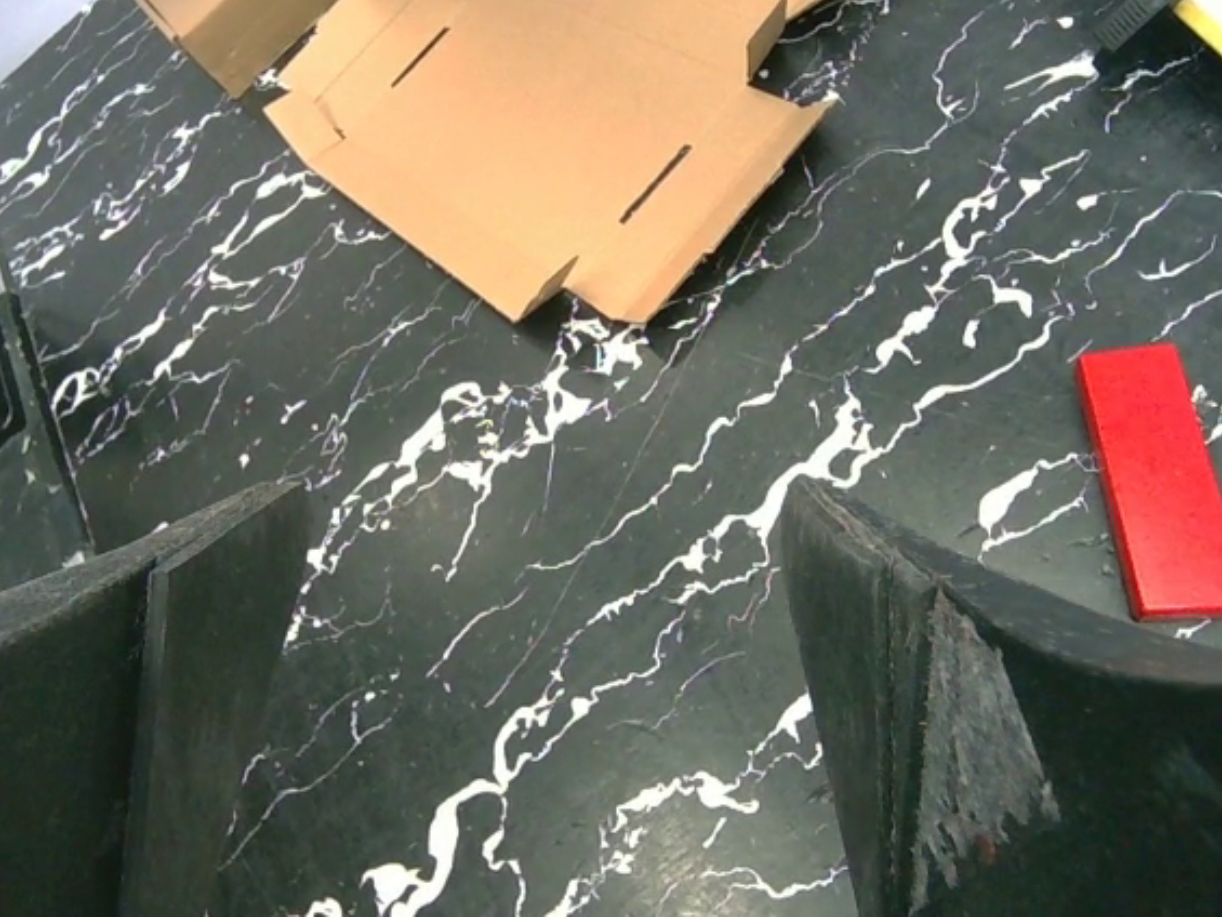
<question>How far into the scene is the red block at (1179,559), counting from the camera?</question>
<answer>Approx. 25.0 centimetres.</answer>
